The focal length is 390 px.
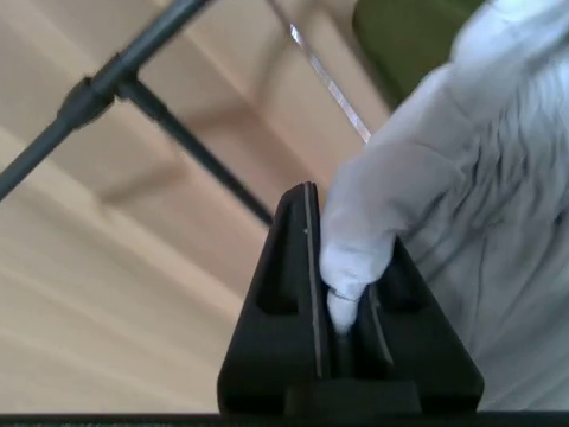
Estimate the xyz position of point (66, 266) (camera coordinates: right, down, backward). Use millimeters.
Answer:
(-391, 95, -706)

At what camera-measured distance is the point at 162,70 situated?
1.727 ft

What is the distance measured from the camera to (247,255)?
0.723m

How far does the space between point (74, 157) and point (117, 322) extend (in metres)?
0.402

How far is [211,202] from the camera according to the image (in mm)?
640

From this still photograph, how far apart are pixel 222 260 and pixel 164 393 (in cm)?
53.4

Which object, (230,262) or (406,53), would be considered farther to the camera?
(230,262)

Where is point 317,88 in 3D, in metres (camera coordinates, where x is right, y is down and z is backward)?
(0.044, -0.169, -0.523)

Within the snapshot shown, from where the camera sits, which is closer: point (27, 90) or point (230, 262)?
point (27, 90)

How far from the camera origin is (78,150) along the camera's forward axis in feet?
1.832

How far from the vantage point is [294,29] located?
1.598ft

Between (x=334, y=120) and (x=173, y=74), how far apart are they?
0.755 feet

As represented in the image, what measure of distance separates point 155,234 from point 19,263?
25.2cm

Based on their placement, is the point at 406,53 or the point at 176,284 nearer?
the point at 406,53

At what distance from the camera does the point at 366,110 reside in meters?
0.590

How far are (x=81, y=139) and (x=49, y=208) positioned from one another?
13.9 cm

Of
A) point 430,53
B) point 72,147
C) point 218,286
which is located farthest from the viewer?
point 218,286

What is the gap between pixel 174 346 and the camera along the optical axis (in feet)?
2.959

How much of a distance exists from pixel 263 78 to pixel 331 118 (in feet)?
0.360

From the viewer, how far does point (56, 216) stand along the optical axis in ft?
2.039

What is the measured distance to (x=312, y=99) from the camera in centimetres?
53.3

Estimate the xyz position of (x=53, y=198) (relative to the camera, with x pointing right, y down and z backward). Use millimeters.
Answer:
(-354, -23, -603)

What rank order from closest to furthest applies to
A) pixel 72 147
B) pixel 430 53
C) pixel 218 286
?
1. pixel 430 53
2. pixel 72 147
3. pixel 218 286
